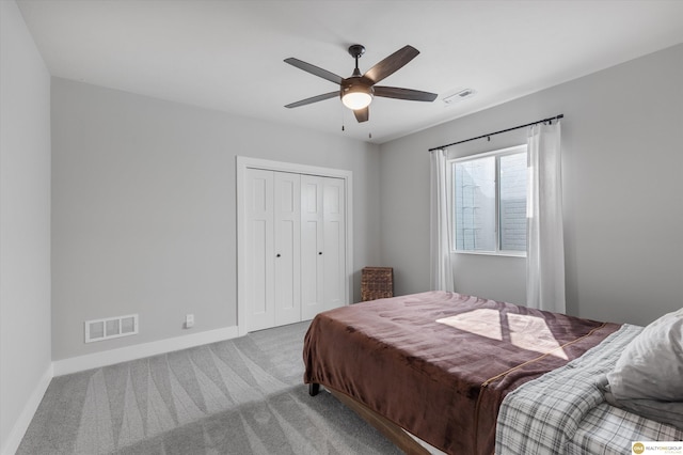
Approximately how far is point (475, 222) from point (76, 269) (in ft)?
13.7

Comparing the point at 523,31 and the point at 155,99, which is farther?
the point at 155,99

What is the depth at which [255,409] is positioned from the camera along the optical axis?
2.21 metres

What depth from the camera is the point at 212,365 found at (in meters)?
2.93

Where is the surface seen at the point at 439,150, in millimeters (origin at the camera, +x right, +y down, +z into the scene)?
(1261, -1000, 4082)

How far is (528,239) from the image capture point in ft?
10.2

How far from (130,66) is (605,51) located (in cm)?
385

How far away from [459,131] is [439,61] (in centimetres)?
148

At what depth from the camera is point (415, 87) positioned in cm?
303

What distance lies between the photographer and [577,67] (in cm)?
272

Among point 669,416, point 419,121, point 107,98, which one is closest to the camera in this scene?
point 669,416

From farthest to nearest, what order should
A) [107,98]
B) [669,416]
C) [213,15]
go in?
[107,98]
[213,15]
[669,416]

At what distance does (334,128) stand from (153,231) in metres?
2.54

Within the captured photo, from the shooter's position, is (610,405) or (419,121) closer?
(610,405)

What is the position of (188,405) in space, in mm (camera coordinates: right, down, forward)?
(-1097, 1273, 2264)

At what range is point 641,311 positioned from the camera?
2.55 metres

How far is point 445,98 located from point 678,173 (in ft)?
6.47

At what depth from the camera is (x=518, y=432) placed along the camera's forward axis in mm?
1172

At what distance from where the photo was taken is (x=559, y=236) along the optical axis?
293 cm

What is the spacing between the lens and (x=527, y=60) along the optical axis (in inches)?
102

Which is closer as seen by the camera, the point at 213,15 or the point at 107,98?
the point at 213,15

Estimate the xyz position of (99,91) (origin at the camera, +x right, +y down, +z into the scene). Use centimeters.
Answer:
(-229, -129, 300)

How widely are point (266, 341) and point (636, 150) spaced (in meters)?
3.92
